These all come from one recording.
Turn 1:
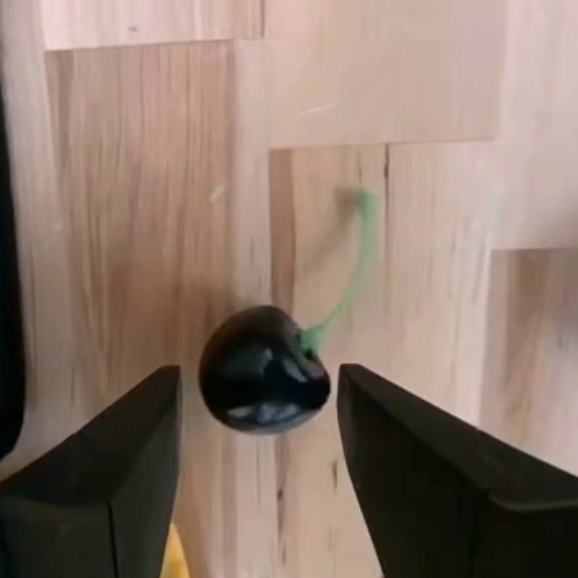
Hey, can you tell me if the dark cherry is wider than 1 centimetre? Yes
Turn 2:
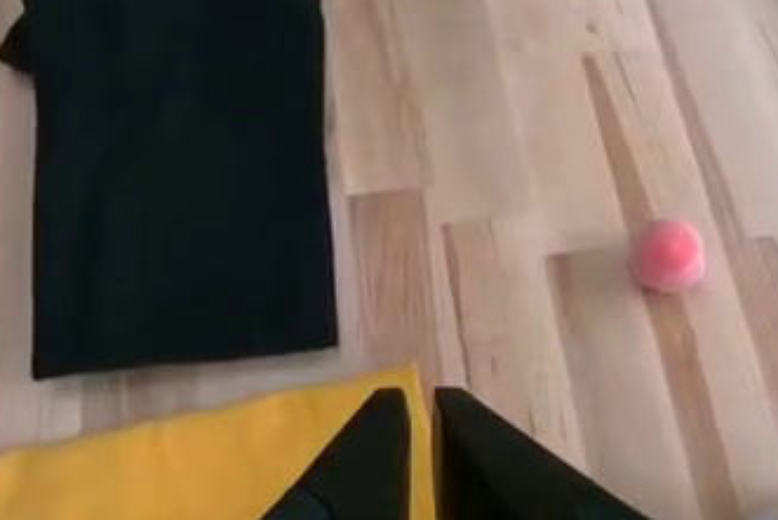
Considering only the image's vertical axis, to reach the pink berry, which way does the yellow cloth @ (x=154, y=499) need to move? Up
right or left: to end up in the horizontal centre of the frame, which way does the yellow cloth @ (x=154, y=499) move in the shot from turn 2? Right
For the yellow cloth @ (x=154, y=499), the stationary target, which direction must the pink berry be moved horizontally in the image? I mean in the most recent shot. Left
